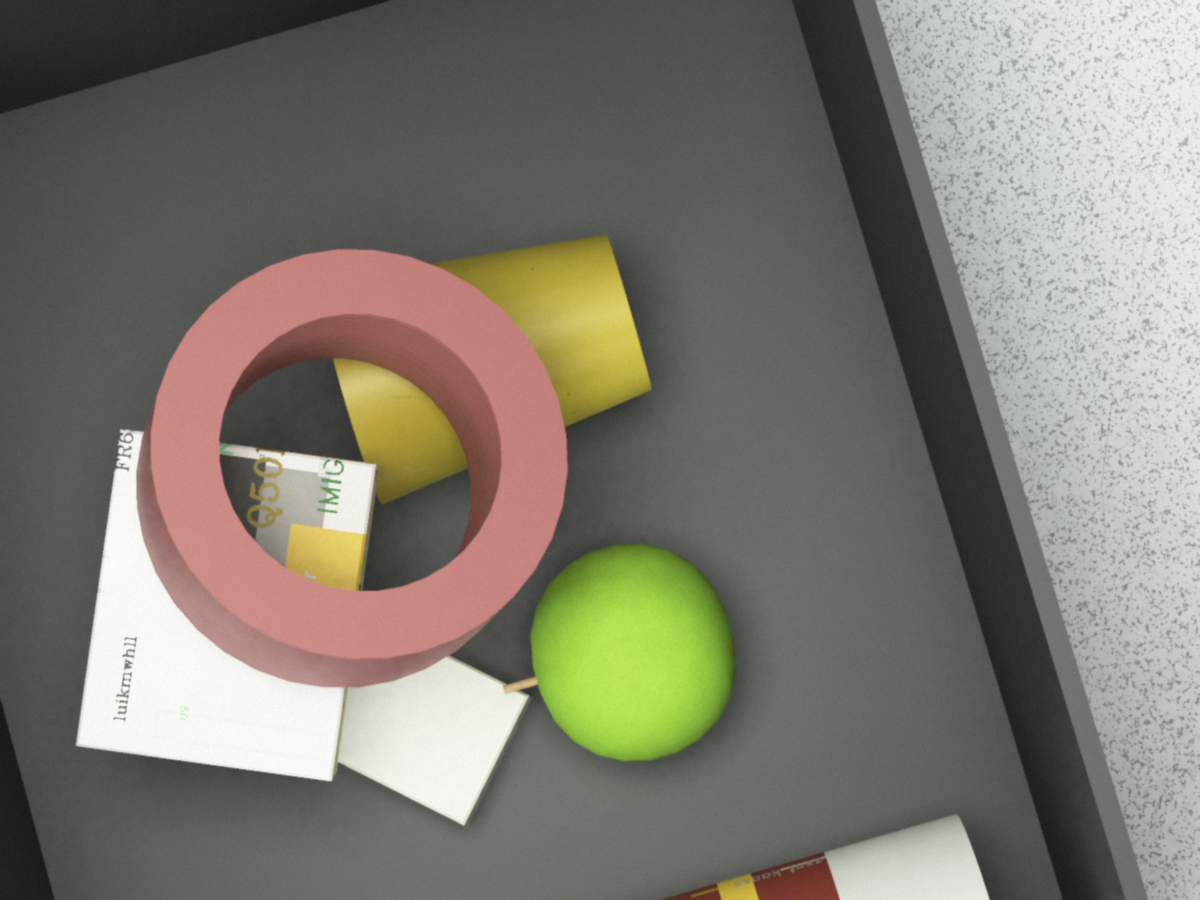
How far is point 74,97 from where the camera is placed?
3.562 ft

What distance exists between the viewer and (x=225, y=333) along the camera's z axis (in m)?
0.94

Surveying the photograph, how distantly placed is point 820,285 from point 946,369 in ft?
0.44

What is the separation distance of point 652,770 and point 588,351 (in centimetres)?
13.3

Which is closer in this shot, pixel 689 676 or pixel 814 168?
pixel 689 676

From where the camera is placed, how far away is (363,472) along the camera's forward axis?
3.229ft

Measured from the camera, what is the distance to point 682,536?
3.498 feet

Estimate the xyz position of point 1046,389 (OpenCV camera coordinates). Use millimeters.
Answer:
(135, -18, 1071)

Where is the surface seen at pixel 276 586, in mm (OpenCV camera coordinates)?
(-85, 36, 930)

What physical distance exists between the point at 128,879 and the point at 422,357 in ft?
0.65

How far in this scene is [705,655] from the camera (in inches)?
39.68

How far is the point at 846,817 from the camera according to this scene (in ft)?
3.46

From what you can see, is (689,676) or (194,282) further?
(194,282)

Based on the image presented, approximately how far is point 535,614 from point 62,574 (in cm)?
15.1

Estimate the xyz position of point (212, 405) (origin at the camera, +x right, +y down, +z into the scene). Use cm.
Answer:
(-10.3, -1.2, 93.8)

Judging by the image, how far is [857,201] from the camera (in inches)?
41.70

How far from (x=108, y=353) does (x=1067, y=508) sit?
0.966ft

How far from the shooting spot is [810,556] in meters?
1.06

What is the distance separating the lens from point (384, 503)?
1.04 m

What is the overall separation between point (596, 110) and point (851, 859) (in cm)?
24.3
